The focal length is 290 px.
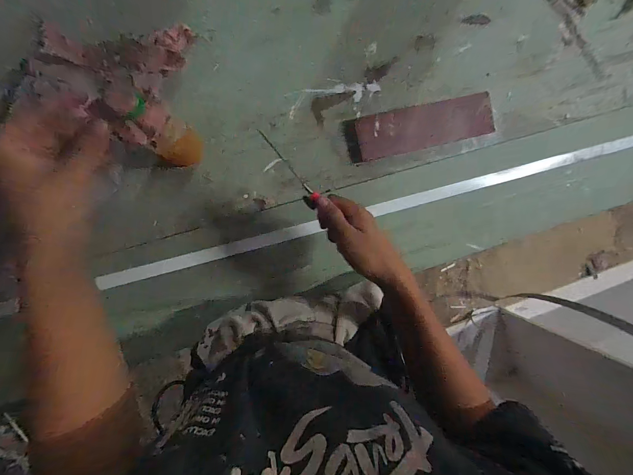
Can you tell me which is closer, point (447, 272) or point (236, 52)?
point (236, 52)

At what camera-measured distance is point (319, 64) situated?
19.34 inches

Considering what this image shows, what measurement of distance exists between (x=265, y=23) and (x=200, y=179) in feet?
0.904

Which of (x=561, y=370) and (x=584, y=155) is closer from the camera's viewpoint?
(x=584, y=155)

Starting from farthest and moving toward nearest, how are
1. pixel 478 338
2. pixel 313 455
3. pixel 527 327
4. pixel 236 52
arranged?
1. pixel 478 338
2. pixel 527 327
3. pixel 236 52
4. pixel 313 455

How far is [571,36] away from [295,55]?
521 millimetres

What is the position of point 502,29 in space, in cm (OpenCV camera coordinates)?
(33.2, -37.1, 52.2)

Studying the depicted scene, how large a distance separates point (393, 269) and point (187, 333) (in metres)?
0.339

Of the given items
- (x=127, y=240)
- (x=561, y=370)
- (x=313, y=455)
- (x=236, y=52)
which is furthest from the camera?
(x=561, y=370)

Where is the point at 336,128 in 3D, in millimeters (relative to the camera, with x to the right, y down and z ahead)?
(33, -185, 497)

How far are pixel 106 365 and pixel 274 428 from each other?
0.191 m

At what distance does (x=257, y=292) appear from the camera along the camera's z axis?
19.98 inches

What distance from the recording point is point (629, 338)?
88.0 centimetres

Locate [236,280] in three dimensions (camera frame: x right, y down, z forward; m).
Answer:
(-0.137, 0.073, 0.500)

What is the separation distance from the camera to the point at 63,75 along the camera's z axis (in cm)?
39.5

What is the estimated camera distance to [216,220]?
0.480m

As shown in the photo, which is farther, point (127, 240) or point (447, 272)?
point (447, 272)

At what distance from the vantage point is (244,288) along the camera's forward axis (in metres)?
0.504

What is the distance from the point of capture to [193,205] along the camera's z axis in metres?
0.467

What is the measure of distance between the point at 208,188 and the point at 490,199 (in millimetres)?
498

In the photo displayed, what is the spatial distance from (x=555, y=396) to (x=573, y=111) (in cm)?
114.1

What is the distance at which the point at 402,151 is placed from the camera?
0.515m

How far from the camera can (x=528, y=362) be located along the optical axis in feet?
4.282
